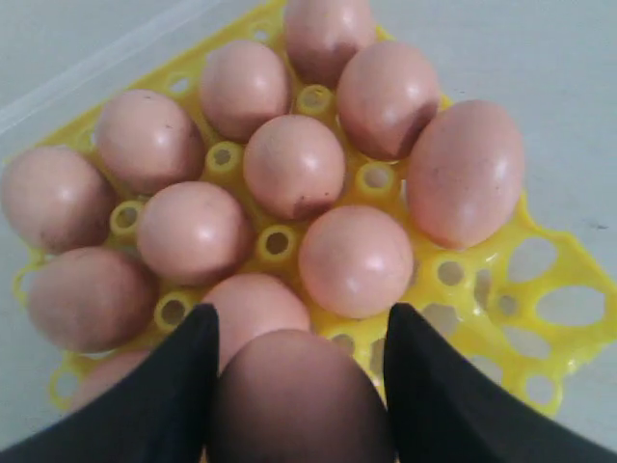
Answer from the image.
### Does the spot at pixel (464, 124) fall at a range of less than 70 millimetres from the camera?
no

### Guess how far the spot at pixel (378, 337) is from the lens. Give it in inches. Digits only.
7.2

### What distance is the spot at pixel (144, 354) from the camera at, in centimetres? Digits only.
18.6

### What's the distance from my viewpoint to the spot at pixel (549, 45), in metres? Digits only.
0.265

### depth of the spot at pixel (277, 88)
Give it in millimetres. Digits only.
212

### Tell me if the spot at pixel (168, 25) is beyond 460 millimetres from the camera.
no

